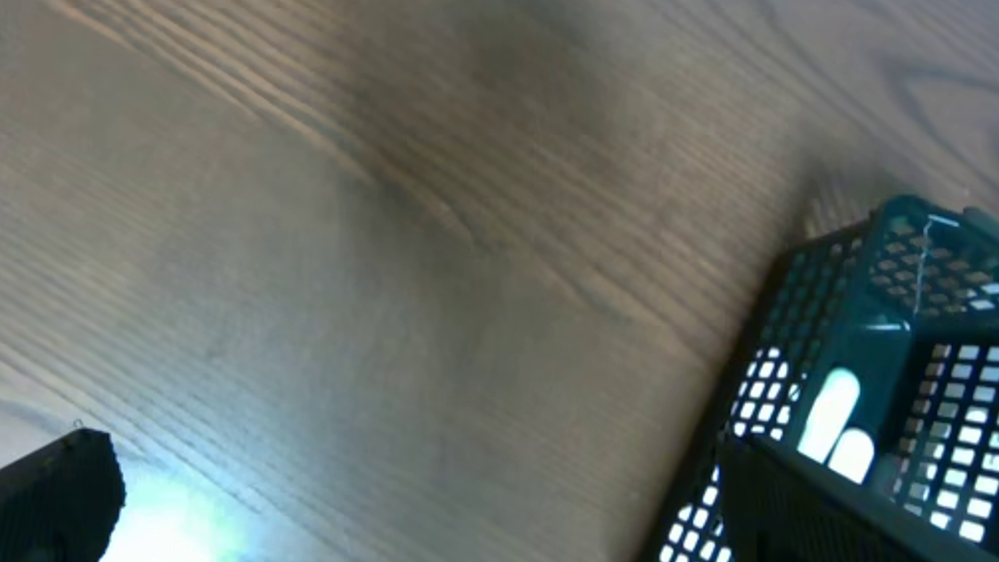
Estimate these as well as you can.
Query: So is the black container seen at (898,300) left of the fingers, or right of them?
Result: Right, no doubt.
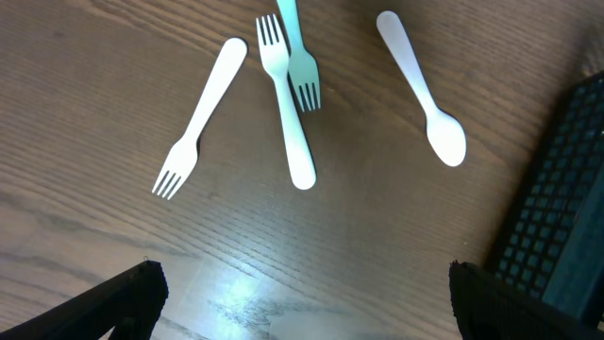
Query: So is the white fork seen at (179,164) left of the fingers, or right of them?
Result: Left, no doubt.
